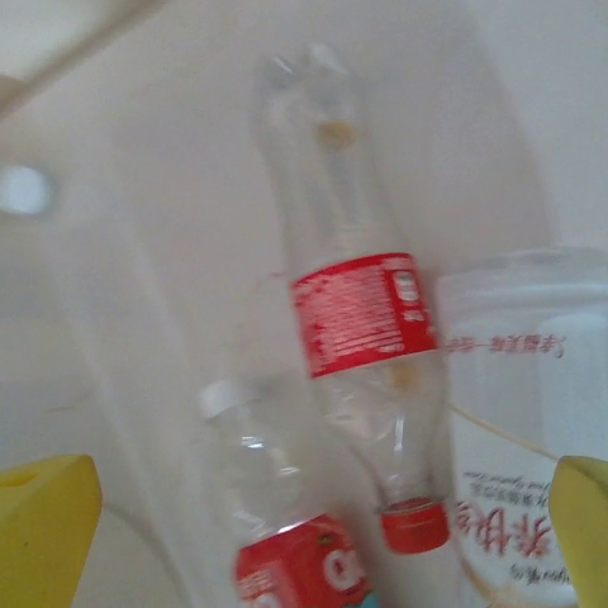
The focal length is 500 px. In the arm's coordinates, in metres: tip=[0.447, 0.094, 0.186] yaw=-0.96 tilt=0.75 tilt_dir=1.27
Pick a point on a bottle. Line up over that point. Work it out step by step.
Bottle: at (375, 364)
Where the gripper would land: (465, 420)
Error right in the image ≈ -0.039 m
Error up in the image ≈ 0.020 m
Image right, in the arm's axes = (cos(yaw), sin(yaw)) = (cos(-0.96), sin(-0.96)) = (0.574, -0.819)
Image up, in the arm's axes = (-sin(yaw), cos(yaw)) = (0.819, 0.574)
Move = error right × image right + error up × image up = -0.039 × (0.574, -0.819) + 0.020 × (0.819, 0.574) = (-0.006, 0.043) m
New position = tip + move = (0.447, 0.094) + (-0.006, 0.043) = (0.441, 0.137) m
Distance to move = √((-0.006)² + 0.043²) = 0.043 m
Already lined up (within 0.02 m)? 0.043 ≥ 0.02, so no
